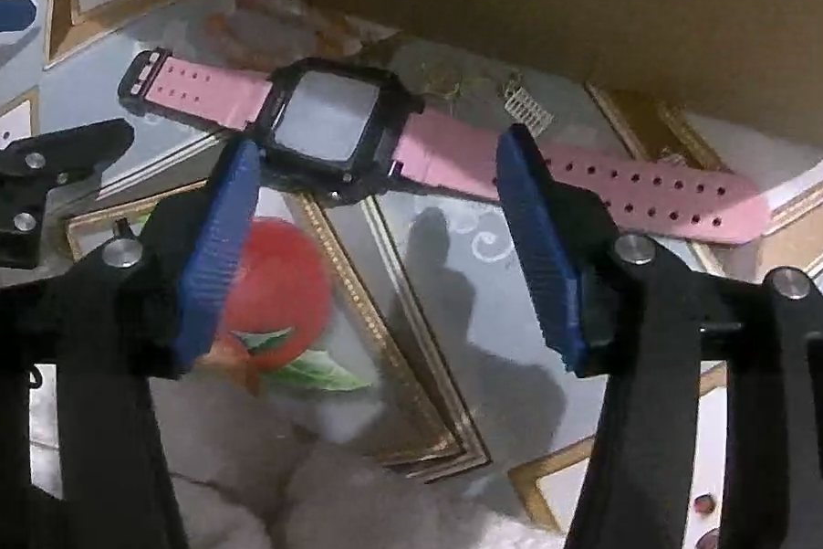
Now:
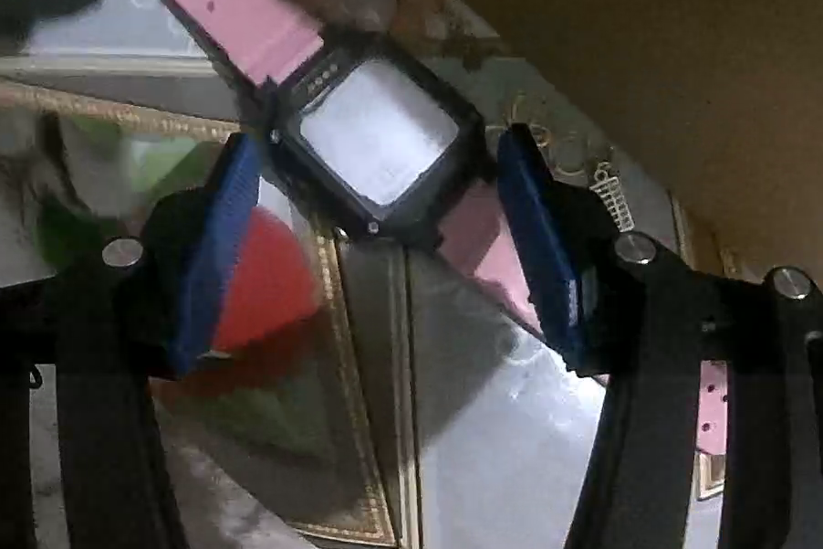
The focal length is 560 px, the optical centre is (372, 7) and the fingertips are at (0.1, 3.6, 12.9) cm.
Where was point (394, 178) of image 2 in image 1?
[347, 138]
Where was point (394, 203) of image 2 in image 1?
[354, 153]
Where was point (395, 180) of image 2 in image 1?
[348, 139]
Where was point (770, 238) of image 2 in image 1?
[691, 78]
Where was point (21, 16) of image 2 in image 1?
[85, 164]
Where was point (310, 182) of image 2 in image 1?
[291, 170]
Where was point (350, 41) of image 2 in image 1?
[288, 72]
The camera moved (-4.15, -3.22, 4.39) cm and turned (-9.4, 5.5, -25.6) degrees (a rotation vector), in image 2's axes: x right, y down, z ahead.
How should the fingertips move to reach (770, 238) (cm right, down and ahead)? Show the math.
Match in image 1: (691, 78)
Lens distortion: too large to triangulate
Depth ≈ 11.3 cm
Right of the camera ≈ 10.7 cm
Down from the camera ≈ 6.2 cm
Offset = (right, down, depth) − fingertips = (10.7, 6.2, 11.3) − (0.1, 3.6, 12.9) = (10.6, 2.6, -1.6) cm
Between the fingers? no
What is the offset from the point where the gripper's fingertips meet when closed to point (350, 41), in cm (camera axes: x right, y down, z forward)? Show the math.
Match in image 1: (288, 72)
Lens distortion: small
Without the rotation = (288, 72) rotated by (9.4, -5.5, 25.6) degrees = (234, -72)
Disparity in x = 234 − 350 = -116 px
Pixels from centre = 234 − 372 = -138 px
Depth = (focal length × move right − pixels from centre × move ahead) ÷ disparity = (560 × (-4.15) − (-138) × 4.39) ÷ (-116) = (-2324 − (-605.82)) ÷ (-116) = -1718.18 ÷ (-116) = 14.8 cm
Right of the camera = (x − centre x) × depth ÷ focal length = (350 − 372) × 14.8 ÷ 560 = -0.6 cm
Down from the camera = (y − centre y) × depth ÷ focal length = (41 − 7) × 14.8 ÷ 560 = 0.9 cm
Offset = (right, down, depth) − fingertips = (-0.6, 0.9, 14.8) − (0.1, 3.6, 12.9) = (-0.7, -2.7, 1.9) cm
Between the fingers? no
